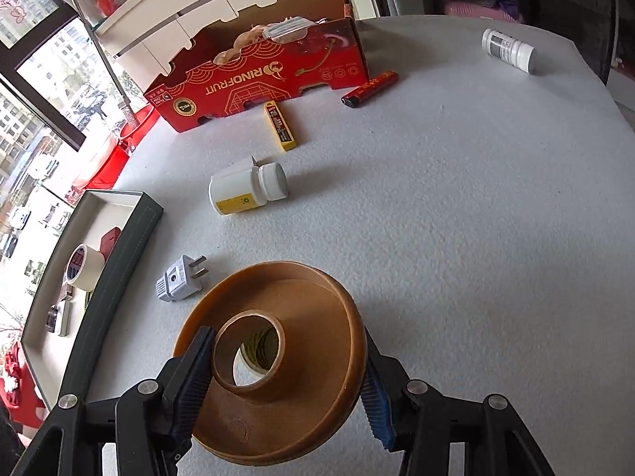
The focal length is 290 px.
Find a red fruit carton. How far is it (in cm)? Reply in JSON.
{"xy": [199, 90], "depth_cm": 30.9}
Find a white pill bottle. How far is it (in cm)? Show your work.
Location: (245, 188)
Endpoints: (243, 168), (252, 208)
Span in the image = sqrt((252 - 243)^2 + (208 - 168)^2) = 41 px
Actual span ≈ 3.4 cm
Depth = focal length * actual span / span in the image = 290 * 3.4 / 41 = 24.0 cm
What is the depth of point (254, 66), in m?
0.271
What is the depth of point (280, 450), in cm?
7.1
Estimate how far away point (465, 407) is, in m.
0.063
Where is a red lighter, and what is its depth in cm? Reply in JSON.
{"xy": [386, 78], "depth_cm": 25.4}
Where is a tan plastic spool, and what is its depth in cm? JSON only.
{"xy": [278, 418], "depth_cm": 8.7}
